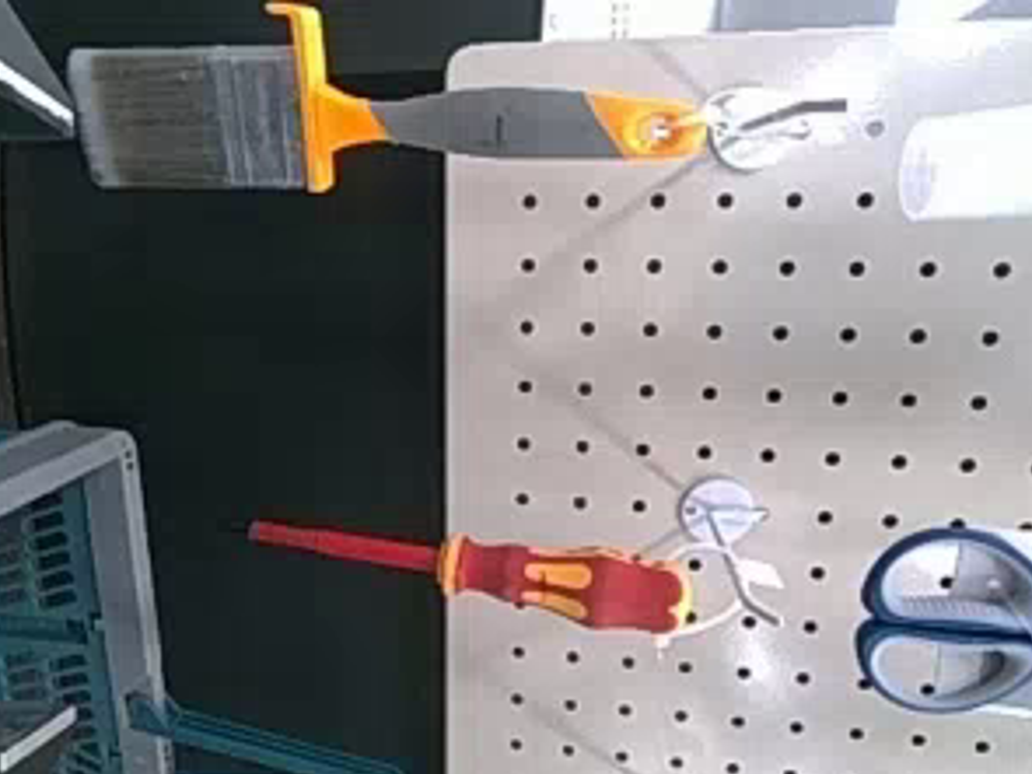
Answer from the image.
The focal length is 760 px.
How long does the brush handle near (484, 120) measure from end to end?
A: 11.5cm
B: 23.9cm
=> A
For the brush handle near (484, 120), is its width over 1cm?
A: No
B: Yes
=> B
Work out how far the orange handle near (606, 590) is from the camera's viewpoint.
A: 51.4cm
B: 29.6cm
=> B
